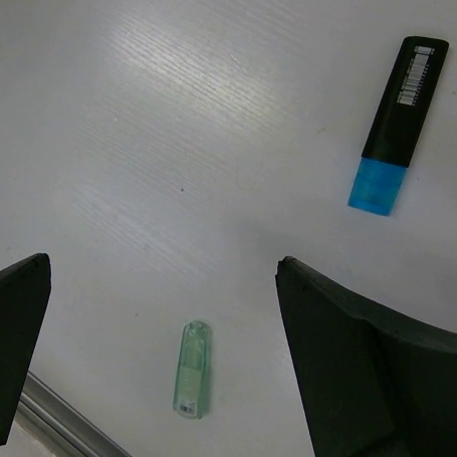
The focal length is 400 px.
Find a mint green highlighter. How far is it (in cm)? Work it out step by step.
Location: (190, 397)
Opposite edges: (188, 418), (200, 321)
Size in pixels = √((200 − 188)² + (418 − 321)²) = 98 px
Physical size ≈ 8.4 cm
Depth = focal length × physical size / size in pixels = 400 × 8.4 / 98 = 34.3 cm
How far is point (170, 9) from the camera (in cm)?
28.2
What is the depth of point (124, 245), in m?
0.333
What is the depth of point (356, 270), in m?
0.269
